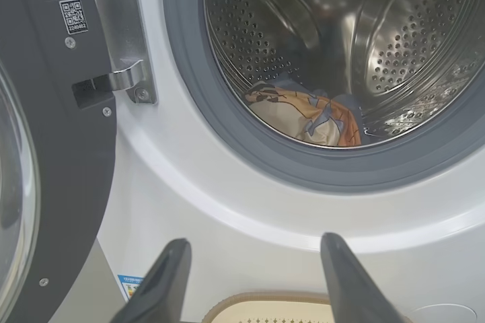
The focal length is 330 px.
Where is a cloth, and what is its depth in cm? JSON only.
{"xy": [314, 117], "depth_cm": 50.3}
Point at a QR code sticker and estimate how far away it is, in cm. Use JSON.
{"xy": [72, 6], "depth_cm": 21.1}
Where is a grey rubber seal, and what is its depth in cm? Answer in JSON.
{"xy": [386, 166], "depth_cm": 34.4}
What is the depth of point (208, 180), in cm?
36.9
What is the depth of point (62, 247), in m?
0.264
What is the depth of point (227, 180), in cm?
36.7
